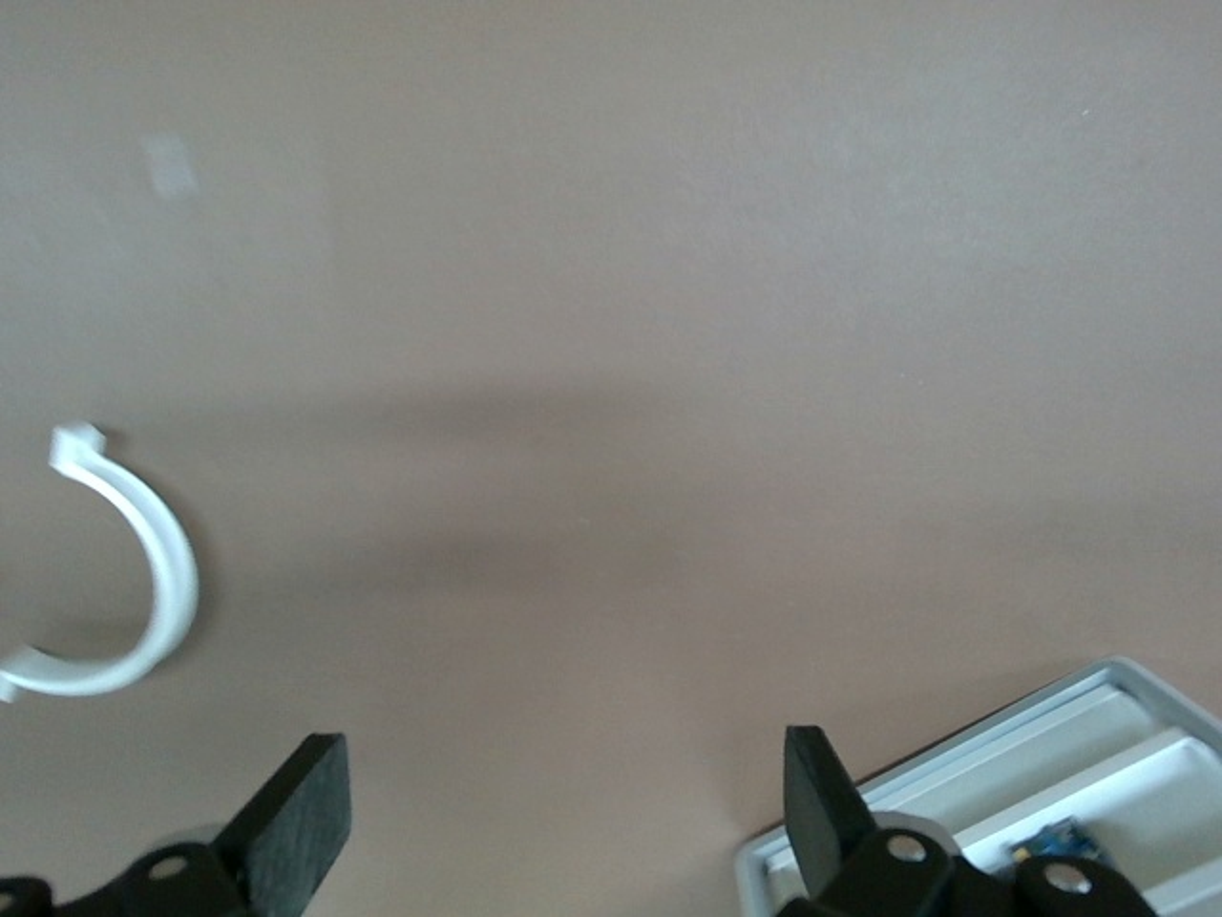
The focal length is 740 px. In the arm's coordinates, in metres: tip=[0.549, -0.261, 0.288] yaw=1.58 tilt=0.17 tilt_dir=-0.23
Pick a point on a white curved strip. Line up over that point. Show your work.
White curved strip: at (79, 444)
Where the gripper would land: (619, 447)
Gap right in the image ≈ -0.331 m
Gap up in the image ≈ 0.008 m
Image right, in the arm's axes = (cos(yaw), sin(yaw)) = (cos(1.58), sin(1.58)) = (-0.009, 1.000)
Image up, in the arm's axes = (-sin(yaw), cos(yaw)) = (-1.000, -0.009)
Move = gap right × image right + gap up × image up = -0.331 × (-0.009, 1.000) + 0.008 × (-1.000, -0.009) = (-0.005, -0.331) m
New position = tip + move = (0.549, -0.261) + (-0.005, -0.331) = (0.544, -0.592) m
Length of the move = √((-0.005)² + (-0.331)²) = 0.331 m
Lined up before the move (within 0.02 m)? 0.331 ≥ 0.02, so no
